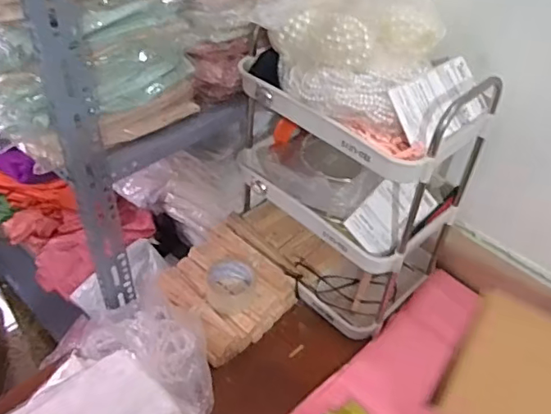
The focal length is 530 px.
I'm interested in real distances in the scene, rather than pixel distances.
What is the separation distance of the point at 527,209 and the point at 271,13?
570 millimetres

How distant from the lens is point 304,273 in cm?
104.2

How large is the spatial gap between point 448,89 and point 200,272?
56.3 centimetres

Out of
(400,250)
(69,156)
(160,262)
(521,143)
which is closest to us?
(69,156)

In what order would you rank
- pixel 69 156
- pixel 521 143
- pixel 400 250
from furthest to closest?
pixel 521 143 → pixel 400 250 → pixel 69 156

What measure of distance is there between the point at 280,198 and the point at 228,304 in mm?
216

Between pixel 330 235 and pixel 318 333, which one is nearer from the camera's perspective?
pixel 330 235

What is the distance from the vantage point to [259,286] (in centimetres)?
97.0

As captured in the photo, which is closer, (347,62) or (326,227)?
(347,62)

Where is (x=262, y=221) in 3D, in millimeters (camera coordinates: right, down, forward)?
(-26, 29, 1083)

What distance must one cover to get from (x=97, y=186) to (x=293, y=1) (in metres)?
0.40

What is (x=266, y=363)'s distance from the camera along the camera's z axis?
0.91 meters

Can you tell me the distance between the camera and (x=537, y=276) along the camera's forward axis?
92.5 centimetres

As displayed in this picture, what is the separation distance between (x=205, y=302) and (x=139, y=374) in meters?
0.21

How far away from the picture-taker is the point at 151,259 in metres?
1.15

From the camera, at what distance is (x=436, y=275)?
1.03 m

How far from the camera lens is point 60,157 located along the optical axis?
2.456 feet

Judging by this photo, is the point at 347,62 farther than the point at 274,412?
No

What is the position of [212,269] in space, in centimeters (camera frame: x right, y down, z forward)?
(-11.4, 11.3, 97.2)

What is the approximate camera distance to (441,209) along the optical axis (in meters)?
0.90

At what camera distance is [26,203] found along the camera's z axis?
1.29 meters

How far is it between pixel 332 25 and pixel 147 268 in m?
0.65

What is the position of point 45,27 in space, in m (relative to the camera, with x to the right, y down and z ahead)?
(-0.258, -0.201, 0.607)
